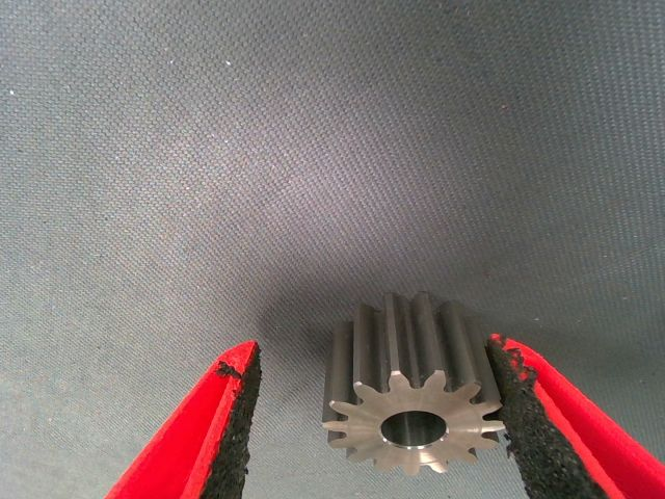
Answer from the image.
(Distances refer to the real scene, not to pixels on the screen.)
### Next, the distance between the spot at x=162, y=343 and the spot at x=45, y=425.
5.9 cm

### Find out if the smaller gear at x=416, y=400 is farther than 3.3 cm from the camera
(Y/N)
Y

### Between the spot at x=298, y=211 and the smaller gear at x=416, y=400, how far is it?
4.7 cm

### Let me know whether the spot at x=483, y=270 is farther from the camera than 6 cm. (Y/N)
Y

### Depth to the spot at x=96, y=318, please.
10.4 cm

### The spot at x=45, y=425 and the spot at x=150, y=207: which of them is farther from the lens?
the spot at x=45, y=425

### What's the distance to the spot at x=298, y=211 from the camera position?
8.9 cm

